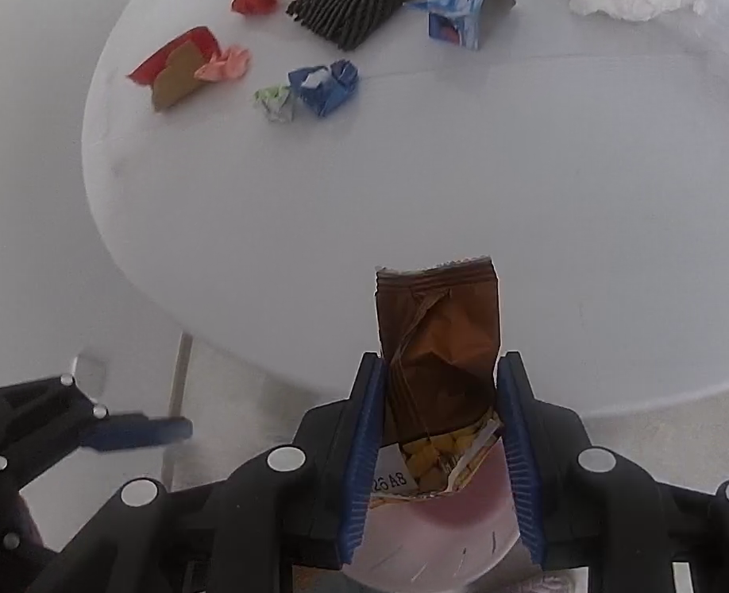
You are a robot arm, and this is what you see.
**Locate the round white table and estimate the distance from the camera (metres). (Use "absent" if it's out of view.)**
(599, 167), 0.258 m

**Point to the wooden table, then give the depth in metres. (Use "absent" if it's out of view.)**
absent

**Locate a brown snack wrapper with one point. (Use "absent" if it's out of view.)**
(441, 350)

